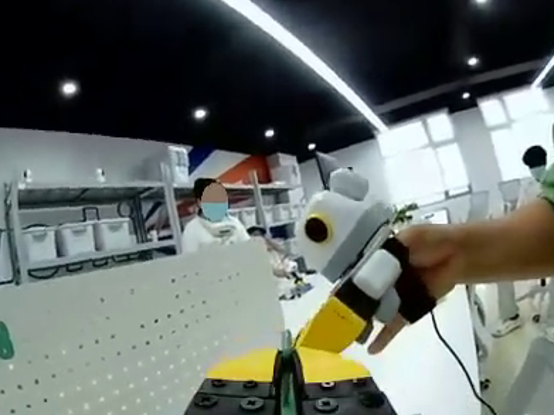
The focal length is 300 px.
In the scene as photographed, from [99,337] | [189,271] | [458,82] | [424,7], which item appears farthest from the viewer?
[458,82]

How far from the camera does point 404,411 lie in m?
0.403

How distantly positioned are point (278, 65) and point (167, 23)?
1458 mm

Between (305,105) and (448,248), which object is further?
(305,105)

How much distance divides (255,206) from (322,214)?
12.410ft

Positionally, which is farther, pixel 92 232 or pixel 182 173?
pixel 182 173

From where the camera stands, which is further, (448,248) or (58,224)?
(58,224)

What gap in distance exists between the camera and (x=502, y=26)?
253.5cm

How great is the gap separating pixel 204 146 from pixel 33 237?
9.781 ft

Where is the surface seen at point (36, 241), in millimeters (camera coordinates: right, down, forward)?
(-1687, 236, 1585)

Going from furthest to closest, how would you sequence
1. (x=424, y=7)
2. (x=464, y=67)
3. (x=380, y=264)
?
(x=464, y=67) → (x=424, y=7) → (x=380, y=264)

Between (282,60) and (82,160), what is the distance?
7.963 ft

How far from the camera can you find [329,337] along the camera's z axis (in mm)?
143

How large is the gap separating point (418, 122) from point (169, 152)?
478.1 cm

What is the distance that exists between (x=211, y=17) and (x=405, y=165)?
4.622 m

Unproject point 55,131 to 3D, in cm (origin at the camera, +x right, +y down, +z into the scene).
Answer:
(-224.1, -77.4, 235.5)

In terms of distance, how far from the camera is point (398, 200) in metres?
5.553

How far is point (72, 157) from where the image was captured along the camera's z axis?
2490mm

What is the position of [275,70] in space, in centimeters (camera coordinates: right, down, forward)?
(-2.1, -161.7, 326.9)

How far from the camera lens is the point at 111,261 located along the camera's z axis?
2.612 m

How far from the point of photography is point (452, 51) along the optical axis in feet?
10.707

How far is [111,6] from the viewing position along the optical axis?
164.2cm

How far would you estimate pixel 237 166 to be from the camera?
4789 mm
